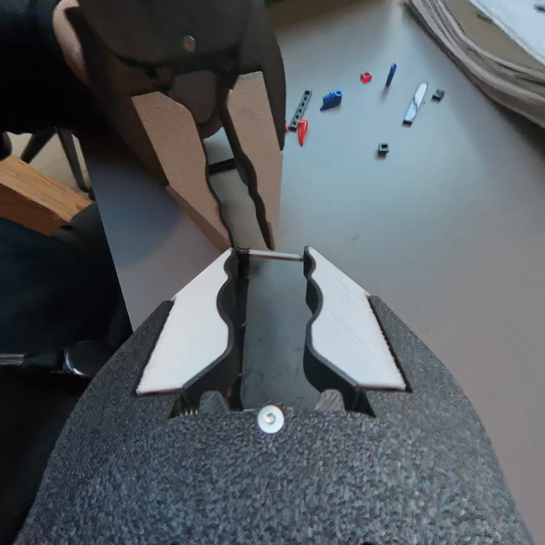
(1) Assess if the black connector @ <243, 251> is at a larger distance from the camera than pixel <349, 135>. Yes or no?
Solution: No
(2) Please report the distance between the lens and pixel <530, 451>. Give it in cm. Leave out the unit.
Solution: 12.9
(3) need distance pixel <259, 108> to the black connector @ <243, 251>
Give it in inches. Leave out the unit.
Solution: 3.2
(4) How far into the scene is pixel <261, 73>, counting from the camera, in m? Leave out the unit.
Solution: 0.123
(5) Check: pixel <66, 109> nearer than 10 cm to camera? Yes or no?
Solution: No
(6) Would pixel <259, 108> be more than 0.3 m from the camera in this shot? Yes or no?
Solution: No
